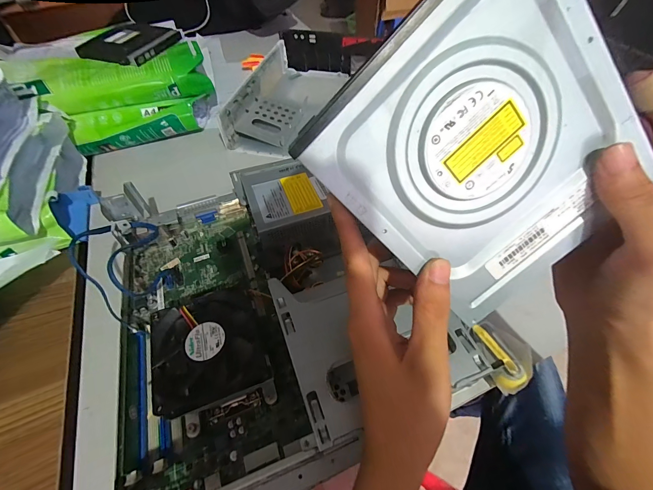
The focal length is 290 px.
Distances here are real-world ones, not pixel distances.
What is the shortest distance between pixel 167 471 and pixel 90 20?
2066mm

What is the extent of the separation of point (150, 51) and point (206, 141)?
0.206 meters

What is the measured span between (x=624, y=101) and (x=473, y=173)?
0.085 m

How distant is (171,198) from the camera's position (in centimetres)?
67.4

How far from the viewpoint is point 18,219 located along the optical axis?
388 millimetres

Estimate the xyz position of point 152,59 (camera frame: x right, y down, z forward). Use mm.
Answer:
(-320, -341, 542)

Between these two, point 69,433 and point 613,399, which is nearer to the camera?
point 613,399

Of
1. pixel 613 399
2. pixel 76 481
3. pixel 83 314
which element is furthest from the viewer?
pixel 83 314

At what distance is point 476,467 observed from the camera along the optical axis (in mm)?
475

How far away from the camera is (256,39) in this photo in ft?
2.847

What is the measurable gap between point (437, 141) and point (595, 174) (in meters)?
0.096

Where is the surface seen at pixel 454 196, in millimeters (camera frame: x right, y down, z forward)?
(72, -27, 167)

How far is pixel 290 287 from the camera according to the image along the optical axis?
0.334m

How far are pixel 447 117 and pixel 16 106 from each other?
633 millimetres

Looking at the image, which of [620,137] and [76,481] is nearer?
[620,137]

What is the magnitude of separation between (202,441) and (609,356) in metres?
0.335

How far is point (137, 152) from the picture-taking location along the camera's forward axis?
61.0 centimetres

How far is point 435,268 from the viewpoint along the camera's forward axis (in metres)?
0.177

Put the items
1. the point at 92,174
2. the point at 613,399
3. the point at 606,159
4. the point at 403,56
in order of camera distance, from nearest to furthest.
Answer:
1. the point at 403,56
2. the point at 606,159
3. the point at 613,399
4. the point at 92,174

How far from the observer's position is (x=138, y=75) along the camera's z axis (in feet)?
1.712

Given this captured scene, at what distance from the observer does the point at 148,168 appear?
627mm

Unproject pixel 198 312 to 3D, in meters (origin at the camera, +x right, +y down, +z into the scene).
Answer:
(-0.121, 0.064, 0.278)

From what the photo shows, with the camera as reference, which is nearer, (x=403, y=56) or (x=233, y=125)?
(x=403, y=56)
